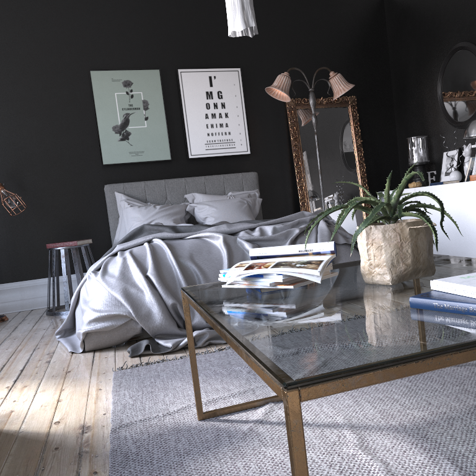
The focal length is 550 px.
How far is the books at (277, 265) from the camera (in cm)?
188.5
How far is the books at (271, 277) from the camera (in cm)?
194.7
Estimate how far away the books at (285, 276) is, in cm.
193.2
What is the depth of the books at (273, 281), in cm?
191.1
